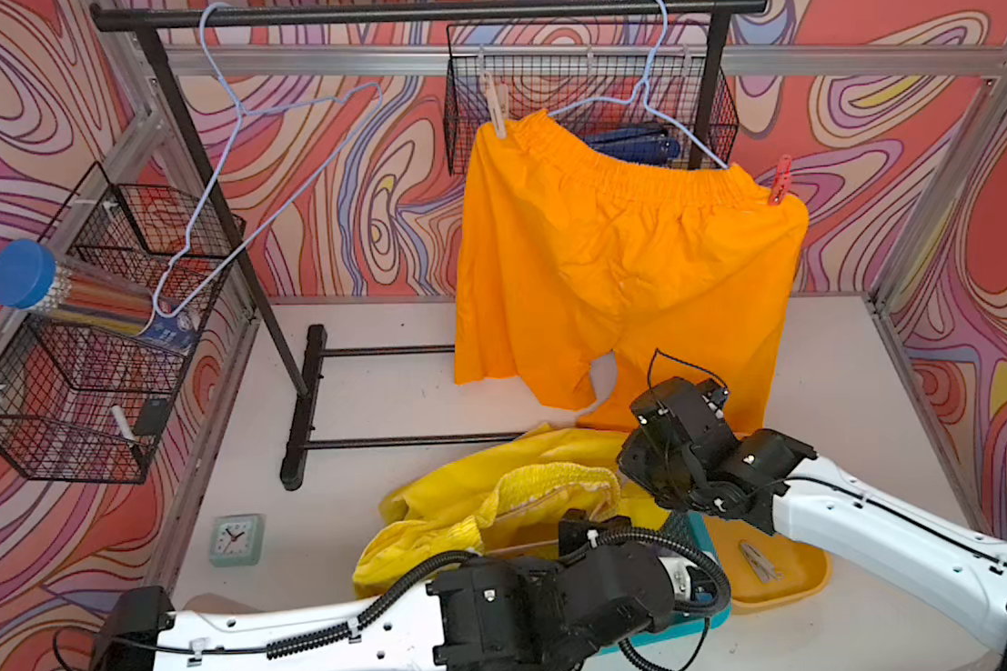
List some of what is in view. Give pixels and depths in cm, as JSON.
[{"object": "grey clothespin in tray", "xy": [765, 569], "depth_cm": 87.4}, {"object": "mint small clock", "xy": [240, 538], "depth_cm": 90.9}, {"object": "beige clothespin", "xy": [499, 100], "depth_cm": 76.6}, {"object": "red clothespin", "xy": [787, 172], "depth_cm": 105.1}]
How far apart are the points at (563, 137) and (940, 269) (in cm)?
73.1
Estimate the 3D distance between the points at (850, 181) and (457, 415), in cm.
74.4
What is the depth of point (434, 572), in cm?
48.0
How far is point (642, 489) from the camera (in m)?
0.765
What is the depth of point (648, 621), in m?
0.468
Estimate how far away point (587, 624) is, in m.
0.469
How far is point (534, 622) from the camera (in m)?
0.494
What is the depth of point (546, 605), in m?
0.499
